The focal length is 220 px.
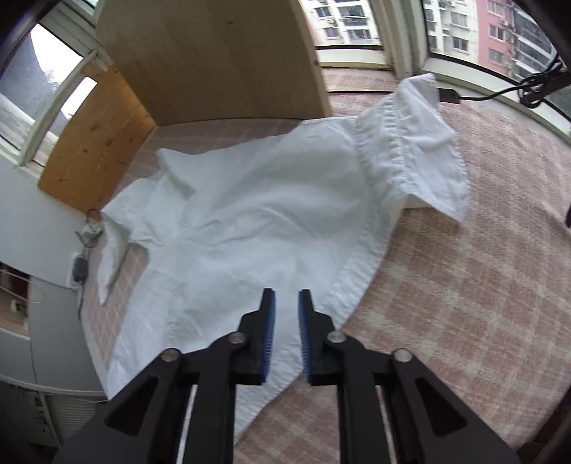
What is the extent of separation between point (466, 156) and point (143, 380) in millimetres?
288

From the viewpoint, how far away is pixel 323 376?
0.066 metres

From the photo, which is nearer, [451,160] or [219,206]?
[451,160]

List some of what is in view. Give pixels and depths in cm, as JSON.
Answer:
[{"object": "short sleeve", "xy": [414, 154], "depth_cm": 13.3}]

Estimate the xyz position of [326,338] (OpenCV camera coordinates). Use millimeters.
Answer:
(15, 38, 79)

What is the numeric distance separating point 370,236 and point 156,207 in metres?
0.278

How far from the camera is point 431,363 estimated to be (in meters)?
0.124

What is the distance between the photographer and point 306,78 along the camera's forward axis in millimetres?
194

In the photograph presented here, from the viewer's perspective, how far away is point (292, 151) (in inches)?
7.61

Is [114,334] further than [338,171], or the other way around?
[114,334]

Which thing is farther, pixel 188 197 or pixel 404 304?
pixel 188 197

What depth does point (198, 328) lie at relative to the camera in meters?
0.181

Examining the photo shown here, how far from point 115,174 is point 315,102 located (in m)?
0.654

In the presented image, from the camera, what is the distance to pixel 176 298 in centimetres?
20.0

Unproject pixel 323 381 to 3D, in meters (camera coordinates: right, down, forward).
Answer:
(0.013, 0.051, 0.067)

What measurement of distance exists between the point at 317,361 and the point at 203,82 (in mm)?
391

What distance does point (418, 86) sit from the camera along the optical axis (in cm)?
13.6

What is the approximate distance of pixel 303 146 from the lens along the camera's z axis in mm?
186
